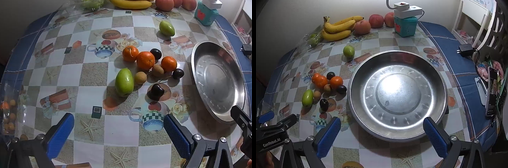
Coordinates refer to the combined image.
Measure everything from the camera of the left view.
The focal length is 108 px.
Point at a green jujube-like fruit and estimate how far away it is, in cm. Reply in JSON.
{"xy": [125, 82], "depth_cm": 19.4}
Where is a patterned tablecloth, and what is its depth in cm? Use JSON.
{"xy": [95, 73], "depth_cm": 24.8}
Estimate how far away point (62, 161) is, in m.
0.17
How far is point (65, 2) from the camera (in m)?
0.41
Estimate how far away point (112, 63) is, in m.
0.25
